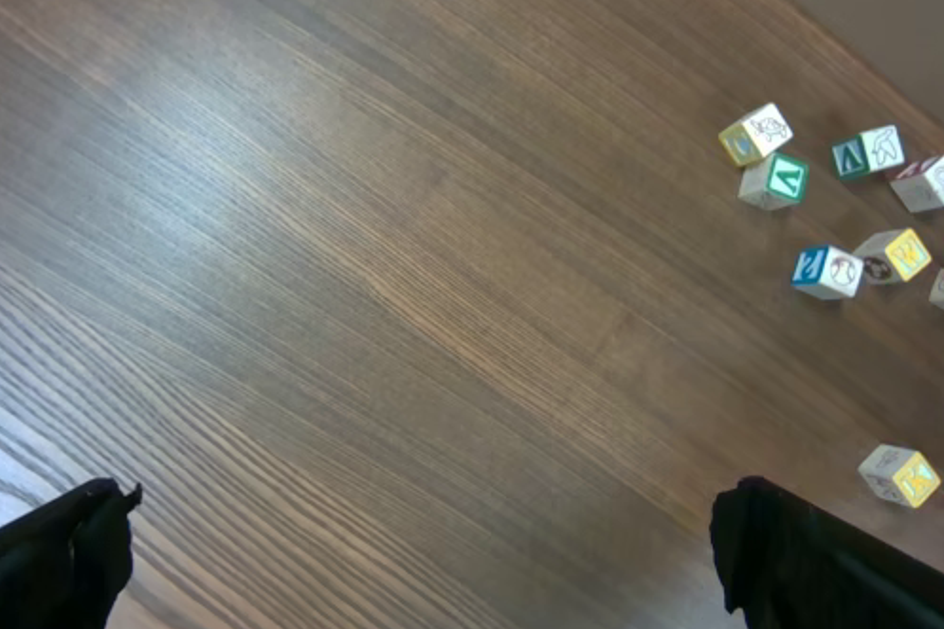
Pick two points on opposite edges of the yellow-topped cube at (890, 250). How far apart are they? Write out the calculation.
Actual size ≈ 3.8 cm
Opposite edges: (883, 233), (903, 280)
Size in pixels = sqrt((903 - 883)^2 + (280 - 233)^2) = 51 px
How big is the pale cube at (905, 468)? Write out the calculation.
Actual size ≈ 4.2 cm
Opposite edges: (879, 495), (921, 453)
Size in pixels = sqrt((921 - 879)^2 + (495 - 453)^2) = 59 px
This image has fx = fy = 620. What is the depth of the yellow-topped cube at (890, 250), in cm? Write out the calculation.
Distance from the camera = focal length * actual size / size in pixels = 620 * 3.8 / 51 = 46.2 cm
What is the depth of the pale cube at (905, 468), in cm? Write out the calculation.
Distance from the camera = focal length * actual size / size in pixels = 620 * 4.2 / 59 = 44.1 cm
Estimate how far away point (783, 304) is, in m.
0.47
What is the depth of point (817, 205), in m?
0.48
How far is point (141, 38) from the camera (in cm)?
41.1
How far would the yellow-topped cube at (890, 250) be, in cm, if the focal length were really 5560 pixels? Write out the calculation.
Distance from the camera = focal length * actual size / size in pixels = 5560 * 3.8 / 51 = 414.3 cm
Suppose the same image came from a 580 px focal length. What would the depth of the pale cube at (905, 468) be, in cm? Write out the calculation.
Distance from the camera = focal length * actual size / size in pixels = 580 * 4.2 / 59 = 41.3 cm
